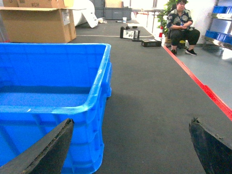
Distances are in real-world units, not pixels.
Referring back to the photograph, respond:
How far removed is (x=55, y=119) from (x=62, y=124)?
0.115 m

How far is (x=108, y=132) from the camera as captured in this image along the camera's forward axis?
38.1 cm

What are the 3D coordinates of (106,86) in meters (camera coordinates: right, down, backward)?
(-0.025, -0.008, -0.317)

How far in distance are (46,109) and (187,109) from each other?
0.430 metres

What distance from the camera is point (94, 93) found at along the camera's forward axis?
0.229 m

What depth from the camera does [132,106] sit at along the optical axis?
47.9cm

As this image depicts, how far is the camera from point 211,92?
1.841 ft

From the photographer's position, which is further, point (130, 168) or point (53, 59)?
point (53, 59)

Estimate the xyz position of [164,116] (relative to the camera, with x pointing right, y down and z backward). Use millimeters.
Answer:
(141, 80, -441)

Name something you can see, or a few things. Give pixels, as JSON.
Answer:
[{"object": "seated person", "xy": [182, 25]}]

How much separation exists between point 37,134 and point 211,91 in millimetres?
604

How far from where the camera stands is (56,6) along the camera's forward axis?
3.490 ft

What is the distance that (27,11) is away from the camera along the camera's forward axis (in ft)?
3.386

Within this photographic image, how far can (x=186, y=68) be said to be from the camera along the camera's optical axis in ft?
2.529

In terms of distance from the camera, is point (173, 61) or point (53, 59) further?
point (173, 61)

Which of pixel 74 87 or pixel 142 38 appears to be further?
pixel 142 38

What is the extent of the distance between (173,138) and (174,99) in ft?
0.608

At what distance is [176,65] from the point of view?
811 millimetres
